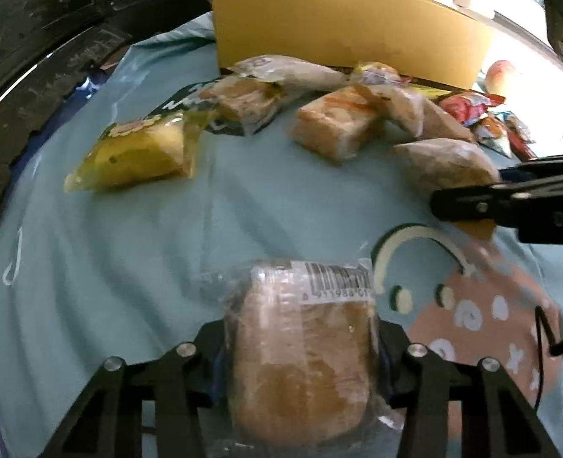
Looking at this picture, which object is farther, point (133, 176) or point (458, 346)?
point (133, 176)

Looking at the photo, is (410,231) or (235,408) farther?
(410,231)

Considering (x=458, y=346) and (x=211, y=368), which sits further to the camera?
(x=458, y=346)

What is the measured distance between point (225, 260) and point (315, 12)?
0.794 ft

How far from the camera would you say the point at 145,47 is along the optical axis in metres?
0.297

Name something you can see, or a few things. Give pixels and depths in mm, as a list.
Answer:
- bread pack [301,359]: 76 mm

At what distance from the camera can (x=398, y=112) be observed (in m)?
0.155

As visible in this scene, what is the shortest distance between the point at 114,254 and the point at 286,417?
14.3 cm

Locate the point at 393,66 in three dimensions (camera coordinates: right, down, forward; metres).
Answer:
(0.125, -0.188, 0.236)

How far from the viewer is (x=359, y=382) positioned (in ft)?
0.241

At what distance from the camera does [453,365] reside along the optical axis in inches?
2.50

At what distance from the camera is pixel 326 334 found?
0.082 meters

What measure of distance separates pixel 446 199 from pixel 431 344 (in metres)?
0.081

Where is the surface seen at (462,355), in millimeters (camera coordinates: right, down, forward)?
(98, 70, 105)

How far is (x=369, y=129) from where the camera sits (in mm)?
177

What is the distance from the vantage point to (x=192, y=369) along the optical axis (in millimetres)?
69

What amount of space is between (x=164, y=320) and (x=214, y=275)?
0.038 meters

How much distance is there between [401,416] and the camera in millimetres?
87
